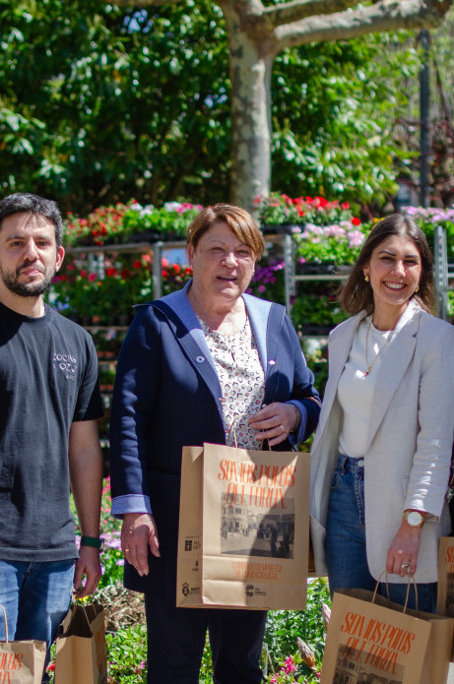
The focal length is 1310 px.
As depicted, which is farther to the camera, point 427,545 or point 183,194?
point 183,194

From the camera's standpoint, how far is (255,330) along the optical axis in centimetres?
440

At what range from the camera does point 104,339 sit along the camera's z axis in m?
12.3

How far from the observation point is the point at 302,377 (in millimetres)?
4507

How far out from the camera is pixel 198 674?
14.1 feet

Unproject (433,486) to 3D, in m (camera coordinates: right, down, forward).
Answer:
(0.63, 0.44, 3.98)

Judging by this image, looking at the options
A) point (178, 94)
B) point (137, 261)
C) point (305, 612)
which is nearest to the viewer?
point (305, 612)

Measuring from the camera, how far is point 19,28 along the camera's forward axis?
16.5 meters

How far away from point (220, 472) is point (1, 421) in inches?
27.3

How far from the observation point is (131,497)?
162 inches

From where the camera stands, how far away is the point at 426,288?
429 centimetres

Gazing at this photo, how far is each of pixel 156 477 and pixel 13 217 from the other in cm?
94

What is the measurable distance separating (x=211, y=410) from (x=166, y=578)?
56 cm

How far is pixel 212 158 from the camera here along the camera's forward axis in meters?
18.3

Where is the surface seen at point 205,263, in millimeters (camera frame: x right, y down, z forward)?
(-70, -254, 4299)

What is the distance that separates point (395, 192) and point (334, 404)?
16.3m

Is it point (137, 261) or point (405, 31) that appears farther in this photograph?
point (405, 31)

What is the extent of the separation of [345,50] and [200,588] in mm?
15133

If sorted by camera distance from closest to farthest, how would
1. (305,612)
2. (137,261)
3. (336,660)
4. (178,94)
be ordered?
(336,660) < (305,612) < (137,261) < (178,94)

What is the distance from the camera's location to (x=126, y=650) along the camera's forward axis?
202 inches

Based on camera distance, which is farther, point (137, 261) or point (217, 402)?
point (137, 261)

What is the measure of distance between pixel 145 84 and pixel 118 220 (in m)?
6.10

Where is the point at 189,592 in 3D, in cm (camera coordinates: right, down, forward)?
(-12, 78, 403)
